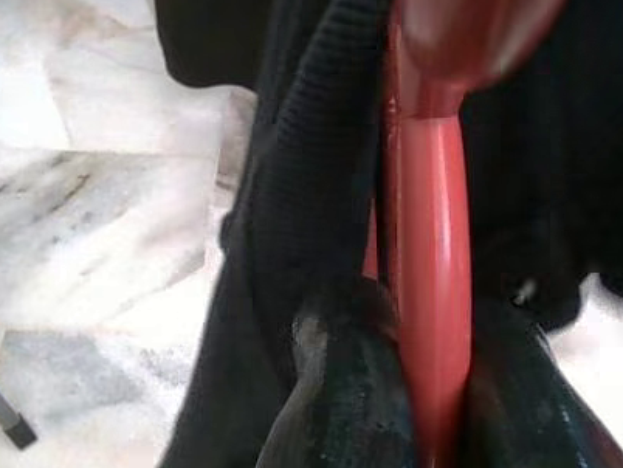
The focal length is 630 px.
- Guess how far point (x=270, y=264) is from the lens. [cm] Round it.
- 11cm
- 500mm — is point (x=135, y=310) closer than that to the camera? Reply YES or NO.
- NO
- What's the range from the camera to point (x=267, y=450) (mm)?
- 66mm
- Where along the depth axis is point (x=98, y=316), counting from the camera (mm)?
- 870mm
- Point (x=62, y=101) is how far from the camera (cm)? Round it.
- 109cm
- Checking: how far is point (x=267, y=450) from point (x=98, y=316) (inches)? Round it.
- 34in
